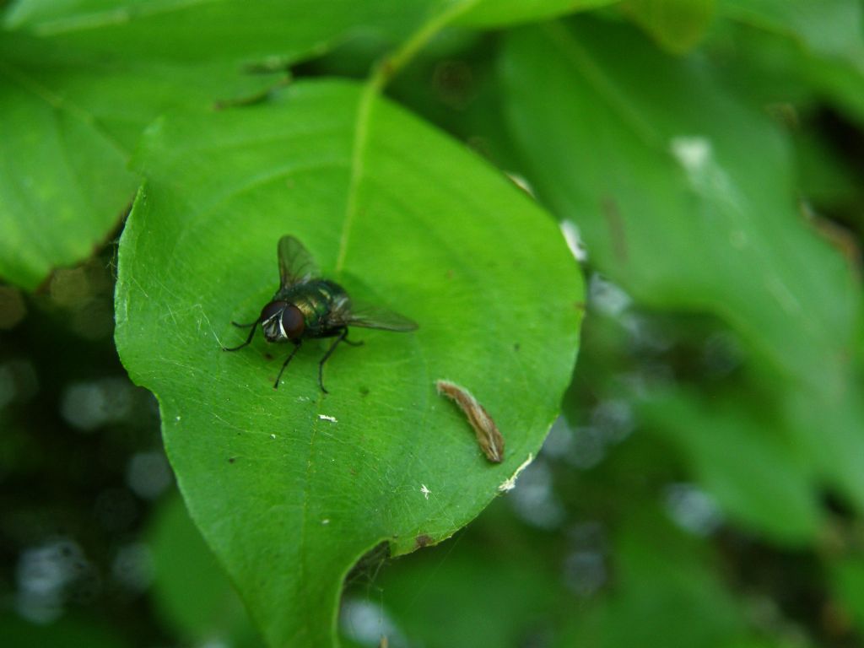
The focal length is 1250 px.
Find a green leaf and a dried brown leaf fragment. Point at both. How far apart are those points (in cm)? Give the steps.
Green leaf: at (678, 191), depth ≈ 11.6 cm
Dried brown leaf fragment: at (476, 419), depth ≈ 8.4 cm
Gap in the image plane ≈ 2.8 cm
Depth gap = 11.6 - 8.4 = 3.2 cm
Straight-line distance = √(gap in the image plane² + depth gap²) = √(2.8² + 3.2²) = 4.3 cm
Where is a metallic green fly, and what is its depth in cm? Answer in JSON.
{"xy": [314, 309], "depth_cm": 9.5}
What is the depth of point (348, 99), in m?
0.106
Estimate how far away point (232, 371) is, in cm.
8.3
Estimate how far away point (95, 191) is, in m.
0.100
